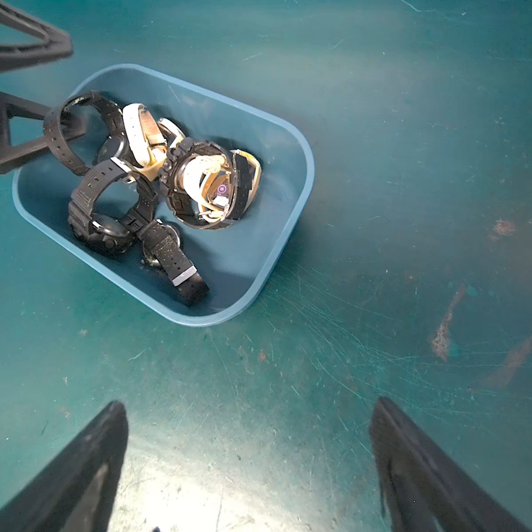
- the blue-grey plastic storage box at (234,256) distance along gripper axis: 18.7 cm
- the blue-grey plastic storage box sideways correction: 1.2 cm to the left
